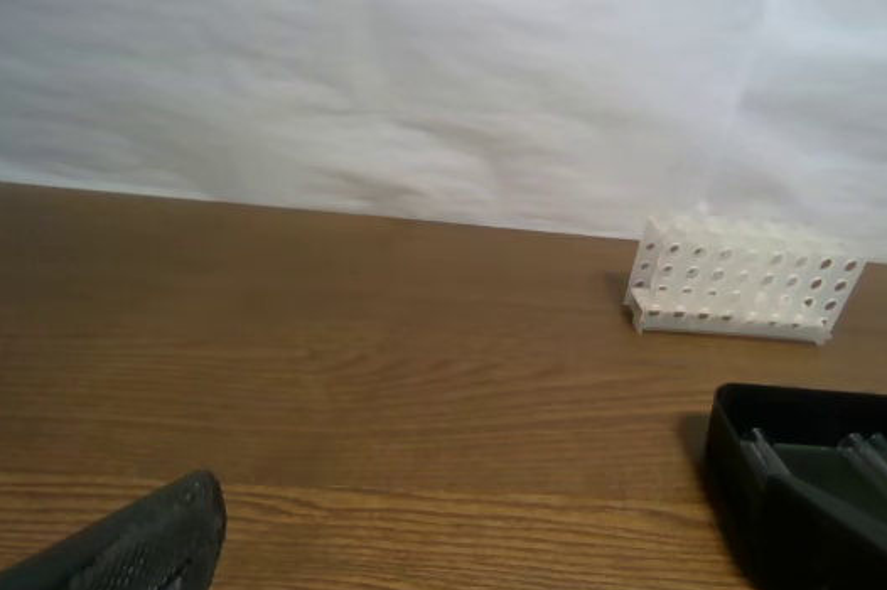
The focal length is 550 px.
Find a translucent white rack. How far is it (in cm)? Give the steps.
Pixel: (731, 277)
Edges: (633, 271), (853, 286)
Apparent span = sqrt((853 - 633)**2 + (286 - 271)**2) = 221 px
Real span ~ 18.8 cm
Distance from the camera = focal length * real span / apparent span = 550 * 18.8 / 221 = 46.8 cm
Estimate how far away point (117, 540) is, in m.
0.072
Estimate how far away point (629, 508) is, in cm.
31.0
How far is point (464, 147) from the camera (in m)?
0.588
